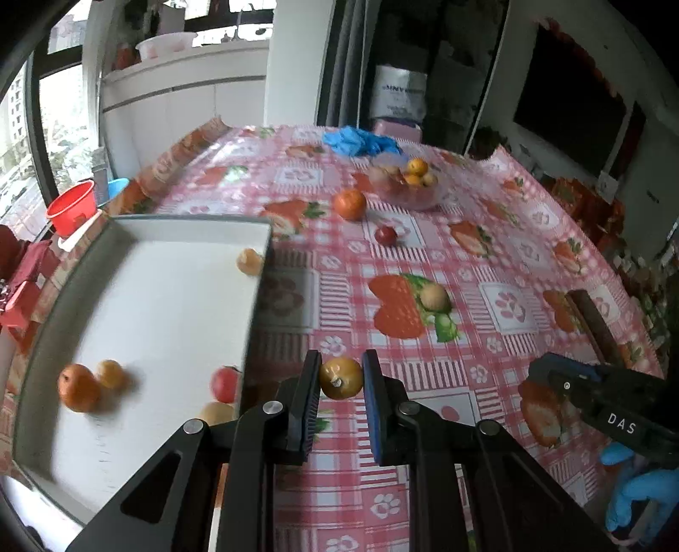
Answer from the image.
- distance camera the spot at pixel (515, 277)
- Approximately 30.6cm.
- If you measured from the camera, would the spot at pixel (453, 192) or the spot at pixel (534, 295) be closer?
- The spot at pixel (534, 295).
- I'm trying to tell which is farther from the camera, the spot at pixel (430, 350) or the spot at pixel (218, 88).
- The spot at pixel (218, 88).
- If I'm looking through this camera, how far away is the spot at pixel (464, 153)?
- Approximately 165.8cm.
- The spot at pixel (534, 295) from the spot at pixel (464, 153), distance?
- Approximately 186.1cm.
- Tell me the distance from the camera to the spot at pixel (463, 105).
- Approximately 139.1cm.
